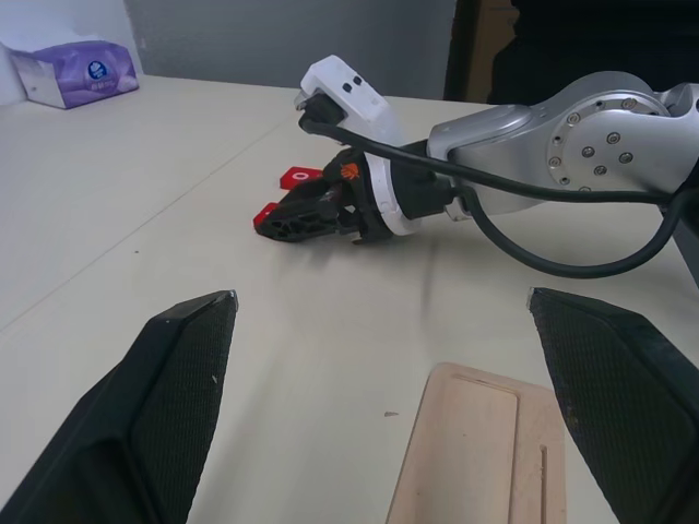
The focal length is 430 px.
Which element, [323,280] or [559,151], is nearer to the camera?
[559,151]

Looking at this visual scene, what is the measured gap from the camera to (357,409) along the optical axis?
0.211 meters

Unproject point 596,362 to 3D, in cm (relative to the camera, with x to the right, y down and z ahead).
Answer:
(4.4, 1.8, 7.7)

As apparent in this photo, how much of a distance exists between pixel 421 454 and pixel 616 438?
0.423 ft

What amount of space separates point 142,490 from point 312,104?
21.8 centimetres

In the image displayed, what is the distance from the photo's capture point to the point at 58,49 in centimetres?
62.2

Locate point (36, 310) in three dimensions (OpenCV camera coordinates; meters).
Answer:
(-0.206, 0.029, 0.278)

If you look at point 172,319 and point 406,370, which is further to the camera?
point 406,370

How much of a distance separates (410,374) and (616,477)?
0.158m

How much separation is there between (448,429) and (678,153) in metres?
0.171

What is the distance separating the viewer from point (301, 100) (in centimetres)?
24.8

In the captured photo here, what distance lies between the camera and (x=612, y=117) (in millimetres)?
202

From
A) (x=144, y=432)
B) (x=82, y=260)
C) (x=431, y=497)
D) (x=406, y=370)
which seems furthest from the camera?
(x=82, y=260)

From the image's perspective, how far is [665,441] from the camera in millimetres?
61

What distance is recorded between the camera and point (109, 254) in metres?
0.329

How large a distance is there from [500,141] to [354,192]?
0.309ft

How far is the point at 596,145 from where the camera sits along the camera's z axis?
211 mm

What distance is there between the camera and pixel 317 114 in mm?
241

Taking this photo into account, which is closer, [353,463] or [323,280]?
[353,463]

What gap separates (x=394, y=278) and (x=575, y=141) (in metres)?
0.135

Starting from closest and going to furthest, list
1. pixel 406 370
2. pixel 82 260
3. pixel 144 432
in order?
pixel 144 432 → pixel 406 370 → pixel 82 260

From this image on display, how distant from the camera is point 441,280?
290mm

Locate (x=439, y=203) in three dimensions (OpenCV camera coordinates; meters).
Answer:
(0.053, -0.037, 0.256)
